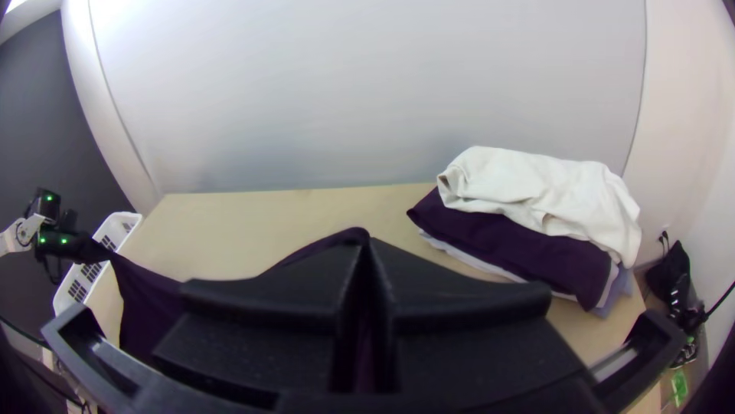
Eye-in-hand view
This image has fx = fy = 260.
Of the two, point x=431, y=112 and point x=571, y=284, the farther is point x=431, y=112.
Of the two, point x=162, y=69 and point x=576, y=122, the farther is point x=162, y=69.
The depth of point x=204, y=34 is 522 mm.
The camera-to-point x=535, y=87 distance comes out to 481 mm.
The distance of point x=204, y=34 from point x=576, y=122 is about 983 mm.
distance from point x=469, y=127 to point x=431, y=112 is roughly 97 mm
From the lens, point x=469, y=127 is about 570 mm away.
